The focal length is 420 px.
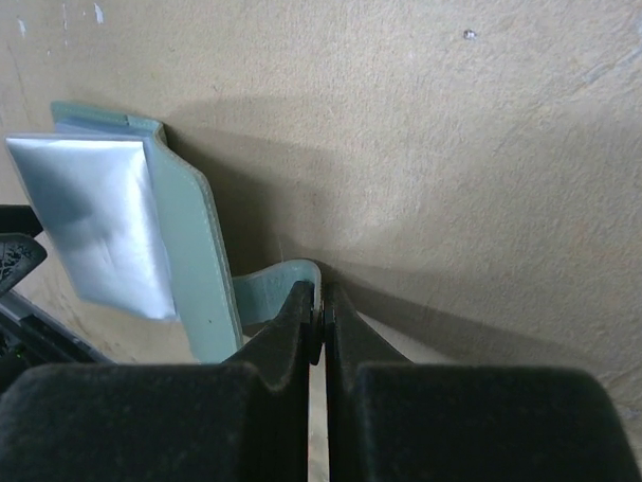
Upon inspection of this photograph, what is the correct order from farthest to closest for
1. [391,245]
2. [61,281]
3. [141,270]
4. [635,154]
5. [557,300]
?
[61,281]
[141,270]
[391,245]
[557,300]
[635,154]

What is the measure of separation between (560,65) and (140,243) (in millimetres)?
166

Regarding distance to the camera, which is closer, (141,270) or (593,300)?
(593,300)

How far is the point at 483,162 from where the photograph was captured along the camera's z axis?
0.105m

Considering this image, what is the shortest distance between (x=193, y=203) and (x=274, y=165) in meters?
0.031

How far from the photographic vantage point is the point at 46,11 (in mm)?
191

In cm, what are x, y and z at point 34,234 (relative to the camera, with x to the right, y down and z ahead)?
(-14.1, -0.3, 20.2)

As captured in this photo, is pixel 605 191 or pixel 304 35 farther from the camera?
pixel 304 35

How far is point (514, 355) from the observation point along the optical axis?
0.394 feet

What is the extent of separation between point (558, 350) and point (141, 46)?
180 mm

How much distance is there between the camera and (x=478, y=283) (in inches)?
4.66

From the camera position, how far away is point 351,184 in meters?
0.131

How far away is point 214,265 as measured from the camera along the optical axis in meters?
0.136

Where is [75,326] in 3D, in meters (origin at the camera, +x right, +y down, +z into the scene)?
(-0.200, 0.070, 0.336)

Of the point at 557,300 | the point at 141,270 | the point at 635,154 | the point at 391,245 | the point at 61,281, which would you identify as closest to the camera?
the point at 635,154

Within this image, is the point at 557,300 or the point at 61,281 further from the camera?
the point at 61,281

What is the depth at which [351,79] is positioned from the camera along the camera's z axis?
0.386 feet

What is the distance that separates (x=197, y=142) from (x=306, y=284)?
0.074m

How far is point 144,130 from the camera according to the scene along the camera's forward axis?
0.173 metres

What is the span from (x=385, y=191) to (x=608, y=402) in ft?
0.315

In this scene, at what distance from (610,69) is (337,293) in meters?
0.086

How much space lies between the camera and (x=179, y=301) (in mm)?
182

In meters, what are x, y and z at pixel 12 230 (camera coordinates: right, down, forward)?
(-0.147, -0.005, 0.195)
